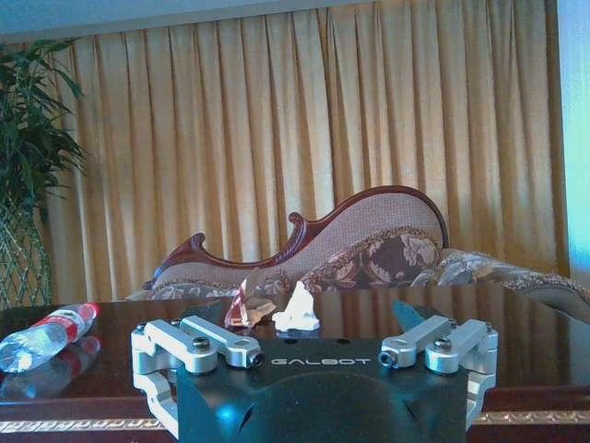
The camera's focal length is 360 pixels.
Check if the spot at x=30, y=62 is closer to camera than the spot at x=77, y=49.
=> yep
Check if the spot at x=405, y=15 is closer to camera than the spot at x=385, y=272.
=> nope
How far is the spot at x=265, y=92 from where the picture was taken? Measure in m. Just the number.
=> 2.52
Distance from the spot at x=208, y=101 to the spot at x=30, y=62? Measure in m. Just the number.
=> 1.04
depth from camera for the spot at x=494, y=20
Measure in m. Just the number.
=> 2.42
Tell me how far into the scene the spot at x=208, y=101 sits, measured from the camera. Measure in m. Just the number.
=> 2.55
